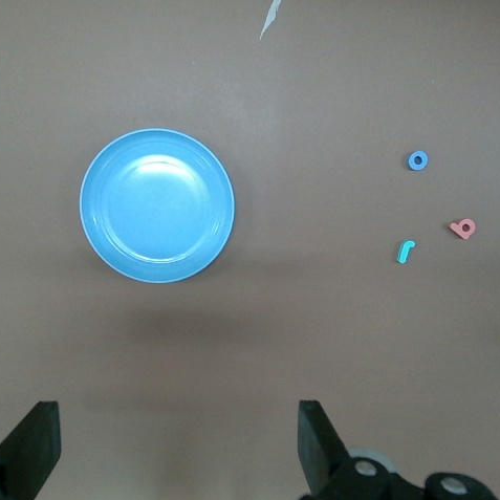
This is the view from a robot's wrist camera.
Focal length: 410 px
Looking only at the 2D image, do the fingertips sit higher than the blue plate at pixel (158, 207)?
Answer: No
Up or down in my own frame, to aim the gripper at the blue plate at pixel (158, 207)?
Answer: Up
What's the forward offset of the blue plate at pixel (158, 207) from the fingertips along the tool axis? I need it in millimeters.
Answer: Approximately 379 millimeters
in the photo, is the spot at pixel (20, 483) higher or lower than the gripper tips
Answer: Lower
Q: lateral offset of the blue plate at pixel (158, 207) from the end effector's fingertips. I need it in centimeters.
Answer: Left 5.2 centimeters
